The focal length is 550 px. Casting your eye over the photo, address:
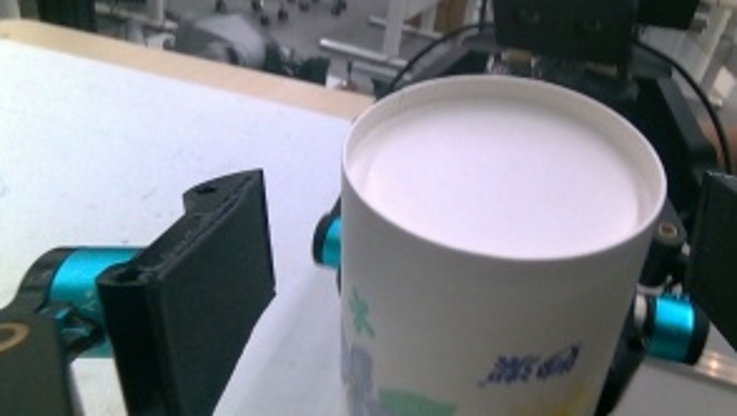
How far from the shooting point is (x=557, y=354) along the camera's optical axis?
0.09 m

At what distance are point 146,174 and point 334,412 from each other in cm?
21.3

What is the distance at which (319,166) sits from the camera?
40.3 centimetres

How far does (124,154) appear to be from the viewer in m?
0.38

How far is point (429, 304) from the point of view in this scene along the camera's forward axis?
3.02 inches

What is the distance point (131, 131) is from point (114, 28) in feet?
7.50

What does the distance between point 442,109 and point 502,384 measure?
0.05 m

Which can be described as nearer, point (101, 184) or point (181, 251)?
point (181, 251)

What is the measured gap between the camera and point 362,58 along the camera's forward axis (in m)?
2.63

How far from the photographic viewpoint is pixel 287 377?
24.1 centimetres

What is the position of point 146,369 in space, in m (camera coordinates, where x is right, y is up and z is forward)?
(-0.028, -0.020, 0.073)

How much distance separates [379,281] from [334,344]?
187mm

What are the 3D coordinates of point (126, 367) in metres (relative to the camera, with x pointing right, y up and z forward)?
(-0.030, -0.020, 0.073)

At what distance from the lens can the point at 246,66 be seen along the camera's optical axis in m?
1.83

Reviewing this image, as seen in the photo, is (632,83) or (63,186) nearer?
(632,83)

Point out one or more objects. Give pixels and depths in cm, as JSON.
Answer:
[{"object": "paper cup", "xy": [502, 271], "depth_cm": 7.0}]

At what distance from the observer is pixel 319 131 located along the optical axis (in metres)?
0.46

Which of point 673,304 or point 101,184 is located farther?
point 101,184
